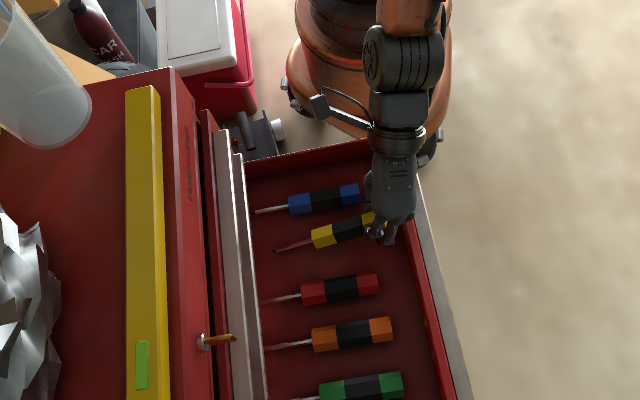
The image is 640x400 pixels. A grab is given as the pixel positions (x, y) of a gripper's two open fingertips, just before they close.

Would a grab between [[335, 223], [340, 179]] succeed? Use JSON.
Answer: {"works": true}

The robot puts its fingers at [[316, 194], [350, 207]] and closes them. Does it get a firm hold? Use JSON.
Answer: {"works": false, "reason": "too_narrow"}

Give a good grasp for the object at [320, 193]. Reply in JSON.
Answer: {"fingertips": [[304, 189], [348, 216]]}

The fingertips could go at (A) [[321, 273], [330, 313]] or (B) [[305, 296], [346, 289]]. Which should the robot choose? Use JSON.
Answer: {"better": "A", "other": "too_narrow"}

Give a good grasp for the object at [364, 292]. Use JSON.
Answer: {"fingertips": [[337, 272], [343, 309]]}

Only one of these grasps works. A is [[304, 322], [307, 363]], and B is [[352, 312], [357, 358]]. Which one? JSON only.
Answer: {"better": "B", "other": "slips"}

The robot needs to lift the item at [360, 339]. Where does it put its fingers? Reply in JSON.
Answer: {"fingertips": [[349, 315], [356, 356]]}

